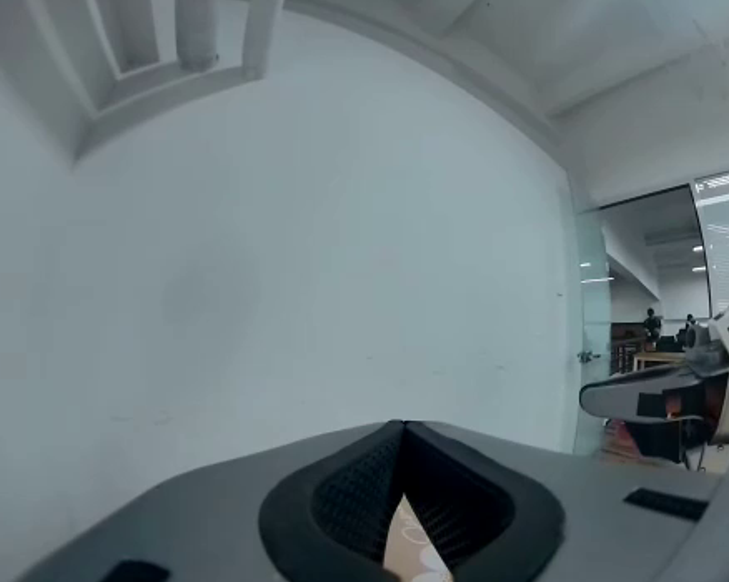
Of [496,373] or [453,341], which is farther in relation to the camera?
[496,373]

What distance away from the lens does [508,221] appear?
1147mm

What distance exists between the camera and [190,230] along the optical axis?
24.72 inches

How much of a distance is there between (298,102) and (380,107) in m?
0.335

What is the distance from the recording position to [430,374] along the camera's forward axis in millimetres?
861

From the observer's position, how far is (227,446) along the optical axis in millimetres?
590

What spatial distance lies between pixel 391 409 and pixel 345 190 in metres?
0.751

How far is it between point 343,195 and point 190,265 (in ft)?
1.648

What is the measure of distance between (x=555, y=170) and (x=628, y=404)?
82.55 inches

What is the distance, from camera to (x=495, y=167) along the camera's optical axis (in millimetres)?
1159

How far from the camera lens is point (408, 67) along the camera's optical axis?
3.314 feet

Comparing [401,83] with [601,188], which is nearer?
[401,83]

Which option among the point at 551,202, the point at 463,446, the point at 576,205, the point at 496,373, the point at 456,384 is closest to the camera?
the point at 463,446

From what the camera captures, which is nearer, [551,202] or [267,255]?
[267,255]

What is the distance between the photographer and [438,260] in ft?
3.070

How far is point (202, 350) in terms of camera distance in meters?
0.610

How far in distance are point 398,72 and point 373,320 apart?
45.66 inches

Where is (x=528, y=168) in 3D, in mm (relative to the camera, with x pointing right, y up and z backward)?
(1020, 801, -1305)

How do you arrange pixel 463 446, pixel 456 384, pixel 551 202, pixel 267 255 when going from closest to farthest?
pixel 463 446, pixel 267 255, pixel 456 384, pixel 551 202

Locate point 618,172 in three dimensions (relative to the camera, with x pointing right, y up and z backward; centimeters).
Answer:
(219.4, 110.2, -143.5)

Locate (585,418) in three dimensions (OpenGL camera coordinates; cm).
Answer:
(142.0, -84.7, -115.4)

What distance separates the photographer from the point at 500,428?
96.7cm

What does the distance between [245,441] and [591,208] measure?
278.5cm
